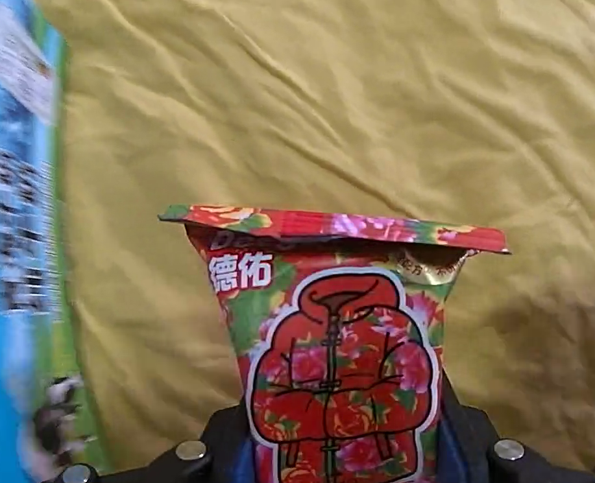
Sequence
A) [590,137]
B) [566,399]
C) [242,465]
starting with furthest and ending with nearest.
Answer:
[590,137] > [566,399] > [242,465]

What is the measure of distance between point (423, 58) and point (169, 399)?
20.4 centimetres

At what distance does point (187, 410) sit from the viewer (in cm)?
15.9

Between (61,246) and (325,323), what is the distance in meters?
0.140

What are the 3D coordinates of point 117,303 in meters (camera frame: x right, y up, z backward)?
(-0.084, -0.027, -0.168)

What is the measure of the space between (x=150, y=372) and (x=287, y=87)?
0.146m

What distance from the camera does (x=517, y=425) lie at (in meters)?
0.150

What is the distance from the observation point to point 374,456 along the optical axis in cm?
8.6

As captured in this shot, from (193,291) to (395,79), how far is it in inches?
5.42

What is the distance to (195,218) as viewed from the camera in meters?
0.093

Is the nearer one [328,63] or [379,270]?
[379,270]

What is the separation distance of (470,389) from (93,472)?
15.1 centimetres

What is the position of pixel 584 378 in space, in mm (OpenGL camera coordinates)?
(141, -67, -151)

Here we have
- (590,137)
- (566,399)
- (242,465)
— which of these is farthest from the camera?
(590,137)

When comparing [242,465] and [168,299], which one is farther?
[168,299]

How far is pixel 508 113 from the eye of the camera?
175 millimetres

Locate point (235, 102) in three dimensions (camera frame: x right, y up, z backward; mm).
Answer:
(-31, 67, -182)

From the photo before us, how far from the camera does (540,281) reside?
0.161 metres

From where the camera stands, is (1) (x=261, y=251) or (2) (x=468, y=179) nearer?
(1) (x=261, y=251)

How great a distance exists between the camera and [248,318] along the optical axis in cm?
9.4

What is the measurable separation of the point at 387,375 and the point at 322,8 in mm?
187

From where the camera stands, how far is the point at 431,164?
173 mm

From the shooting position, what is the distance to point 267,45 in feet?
0.610
